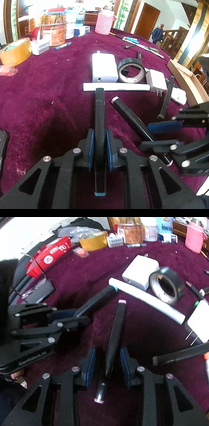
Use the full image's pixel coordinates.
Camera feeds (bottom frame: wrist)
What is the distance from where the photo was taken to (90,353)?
0.103m

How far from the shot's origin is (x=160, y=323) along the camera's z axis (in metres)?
0.129

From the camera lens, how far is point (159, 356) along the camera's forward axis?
10.0 centimetres

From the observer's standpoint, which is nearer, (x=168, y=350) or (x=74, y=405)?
(x=74, y=405)

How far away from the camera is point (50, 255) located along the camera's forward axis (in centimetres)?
55.9

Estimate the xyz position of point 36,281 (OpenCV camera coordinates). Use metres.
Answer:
(-0.253, -0.151, 0.284)

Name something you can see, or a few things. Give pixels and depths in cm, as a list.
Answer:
- pink-capped marker (114, 339): 12.1 cm

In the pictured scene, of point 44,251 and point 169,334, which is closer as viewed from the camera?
point 169,334

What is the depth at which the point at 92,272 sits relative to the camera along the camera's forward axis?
0.700 ft

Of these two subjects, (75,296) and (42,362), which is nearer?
(42,362)

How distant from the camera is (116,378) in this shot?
113mm

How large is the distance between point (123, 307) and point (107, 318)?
2.9 cm

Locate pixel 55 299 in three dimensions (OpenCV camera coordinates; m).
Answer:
(-0.115, -0.053, 0.205)

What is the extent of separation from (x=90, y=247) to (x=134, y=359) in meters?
0.355

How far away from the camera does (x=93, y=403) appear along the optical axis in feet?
0.332

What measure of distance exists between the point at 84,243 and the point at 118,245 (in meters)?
0.115

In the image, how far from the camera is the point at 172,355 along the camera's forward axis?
9.2 cm

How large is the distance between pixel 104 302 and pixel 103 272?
89mm
